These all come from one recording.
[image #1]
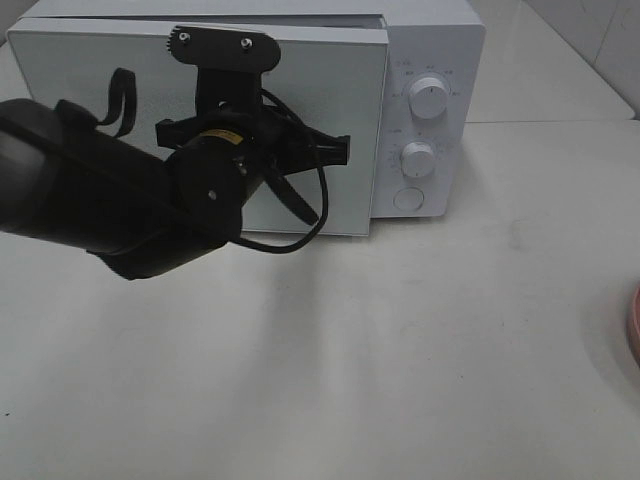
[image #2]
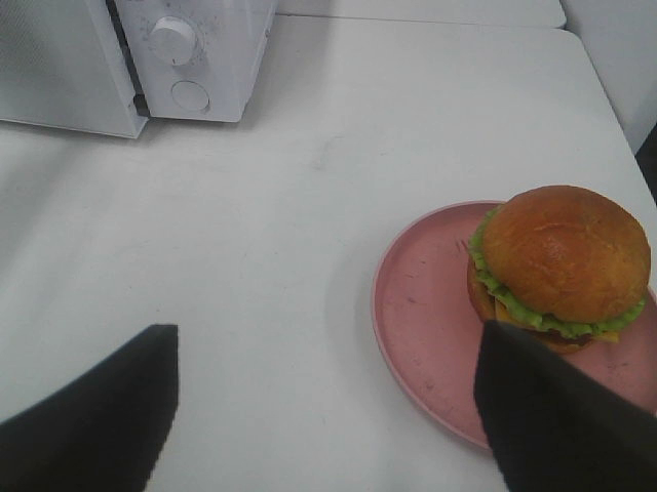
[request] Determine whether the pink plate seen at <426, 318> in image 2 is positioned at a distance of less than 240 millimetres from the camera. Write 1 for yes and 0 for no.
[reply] 0
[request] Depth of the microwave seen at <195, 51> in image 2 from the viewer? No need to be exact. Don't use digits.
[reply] four hundred fifty-seven millimetres
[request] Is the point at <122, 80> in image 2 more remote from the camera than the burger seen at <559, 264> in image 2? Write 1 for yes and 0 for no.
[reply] 1
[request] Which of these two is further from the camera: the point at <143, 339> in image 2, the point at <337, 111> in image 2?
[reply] the point at <337, 111> in image 2
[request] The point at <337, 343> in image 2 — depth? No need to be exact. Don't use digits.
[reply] three hundred eighty-two millimetres
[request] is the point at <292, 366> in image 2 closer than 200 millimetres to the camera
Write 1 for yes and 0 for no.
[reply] 0
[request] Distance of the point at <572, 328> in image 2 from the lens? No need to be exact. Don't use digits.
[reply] three hundred fourteen millimetres
